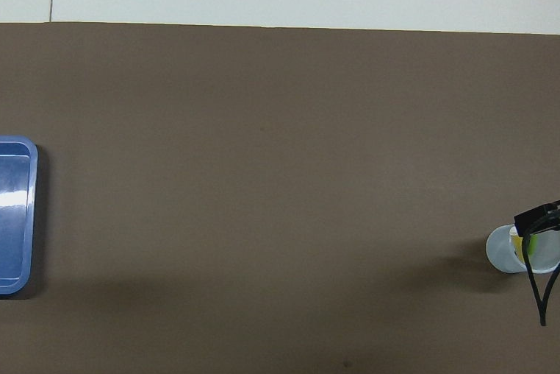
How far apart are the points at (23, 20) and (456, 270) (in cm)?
91.0
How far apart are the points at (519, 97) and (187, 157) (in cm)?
61.7
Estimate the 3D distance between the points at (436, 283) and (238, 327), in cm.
35.1
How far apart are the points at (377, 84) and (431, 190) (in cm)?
21.9
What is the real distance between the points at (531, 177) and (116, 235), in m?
0.741
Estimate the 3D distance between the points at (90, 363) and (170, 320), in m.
0.150
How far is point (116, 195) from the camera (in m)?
0.886
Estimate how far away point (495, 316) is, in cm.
85.8
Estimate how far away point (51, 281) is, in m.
0.856
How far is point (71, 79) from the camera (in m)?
0.918
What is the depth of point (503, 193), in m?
0.894
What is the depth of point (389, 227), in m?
0.887
